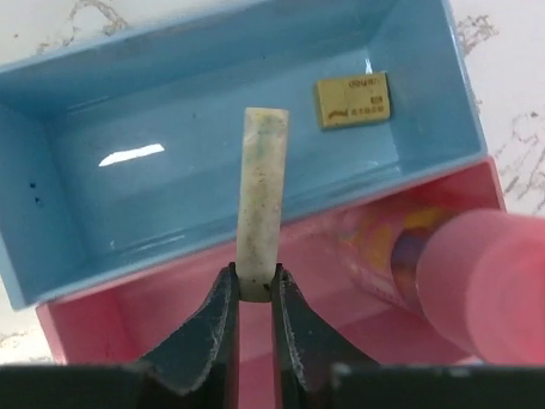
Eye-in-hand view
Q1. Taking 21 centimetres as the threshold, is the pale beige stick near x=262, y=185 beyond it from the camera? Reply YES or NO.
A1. NO

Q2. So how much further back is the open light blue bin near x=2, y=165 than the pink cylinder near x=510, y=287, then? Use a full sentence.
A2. Subtracting the depth of the pink cylinder near x=510, y=287 from that of the open light blue bin near x=2, y=165 gives 4.2 centimetres.

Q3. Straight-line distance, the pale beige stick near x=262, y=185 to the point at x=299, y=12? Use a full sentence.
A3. The direct distance between the pale beige stick near x=262, y=185 and the point at x=299, y=12 works out to 8.2 centimetres.

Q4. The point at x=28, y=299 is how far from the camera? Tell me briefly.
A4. The point at x=28, y=299 is at a depth of 14.2 centimetres.

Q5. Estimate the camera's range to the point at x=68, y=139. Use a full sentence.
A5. The distance from the camera to the point at x=68, y=139 is 21.1 centimetres.

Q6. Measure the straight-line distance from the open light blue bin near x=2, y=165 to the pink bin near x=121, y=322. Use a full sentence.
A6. The 3D distance between the open light blue bin near x=2, y=165 and the pink bin near x=121, y=322 comes to 9.6 centimetres.

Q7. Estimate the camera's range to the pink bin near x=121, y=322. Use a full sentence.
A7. In camera coordinates, the pink bin near x=121, y=322 has a depth of 22.0 centimetres.

